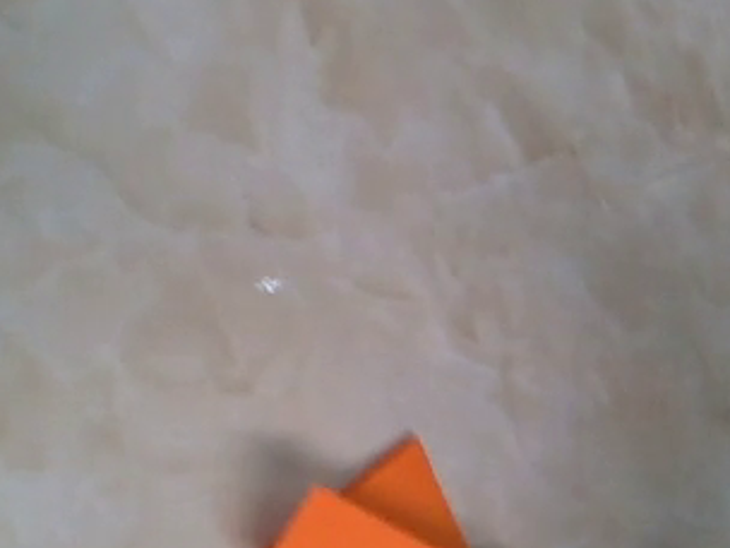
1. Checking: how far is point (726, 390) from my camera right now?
38.7cm
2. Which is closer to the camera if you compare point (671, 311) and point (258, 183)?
point (258, 183)
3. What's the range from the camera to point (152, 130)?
23.7cm
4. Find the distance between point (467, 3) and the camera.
33.1cm
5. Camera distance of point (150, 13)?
24.5cm
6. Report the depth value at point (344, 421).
25.5cm
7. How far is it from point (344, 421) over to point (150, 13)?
11.8cm
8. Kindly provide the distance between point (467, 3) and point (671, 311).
14.4cm
